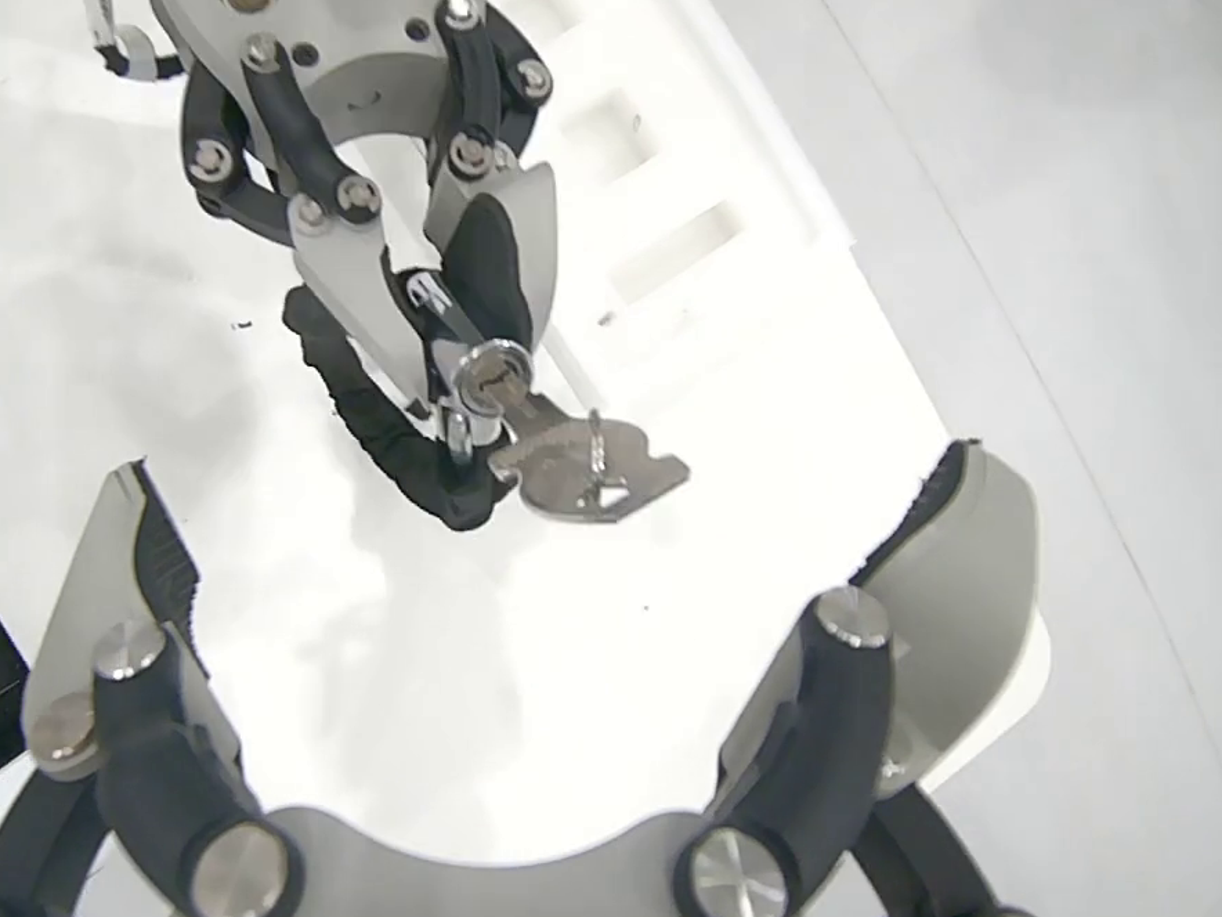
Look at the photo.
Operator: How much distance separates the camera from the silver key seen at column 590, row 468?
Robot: 11.5 cm
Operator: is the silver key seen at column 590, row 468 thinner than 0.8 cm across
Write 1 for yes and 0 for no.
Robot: 0
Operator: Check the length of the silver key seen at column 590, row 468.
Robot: 3.0 cm
